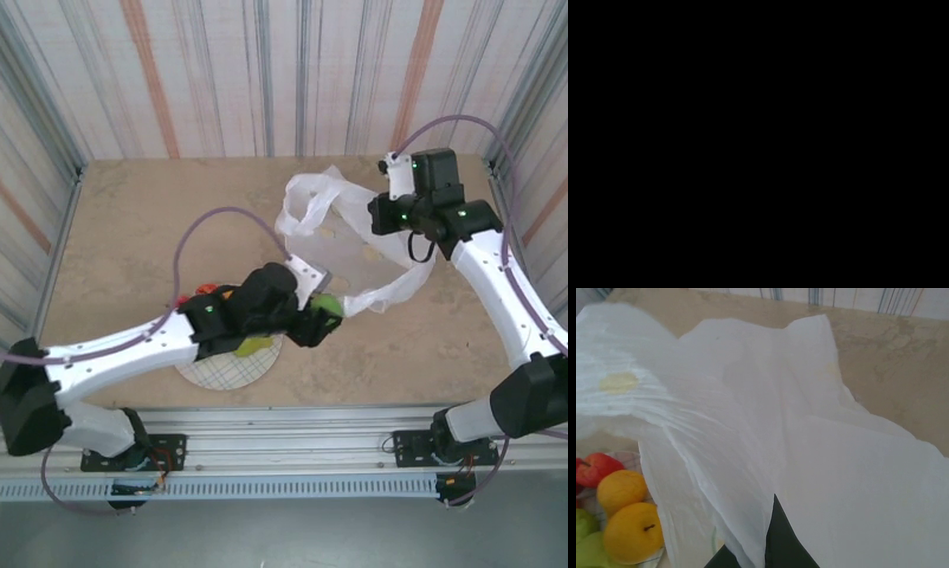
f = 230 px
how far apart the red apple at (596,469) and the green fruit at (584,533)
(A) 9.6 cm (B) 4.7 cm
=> (A)
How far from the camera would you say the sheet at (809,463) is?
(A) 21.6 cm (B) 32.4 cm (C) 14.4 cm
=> (B)
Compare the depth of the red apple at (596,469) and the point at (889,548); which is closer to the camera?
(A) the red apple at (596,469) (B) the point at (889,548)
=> (B)
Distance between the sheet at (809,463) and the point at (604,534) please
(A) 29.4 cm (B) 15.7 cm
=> (A)
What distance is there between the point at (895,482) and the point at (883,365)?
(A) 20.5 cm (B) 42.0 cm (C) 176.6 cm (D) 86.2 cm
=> (A)
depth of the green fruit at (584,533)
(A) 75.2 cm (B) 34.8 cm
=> (B)
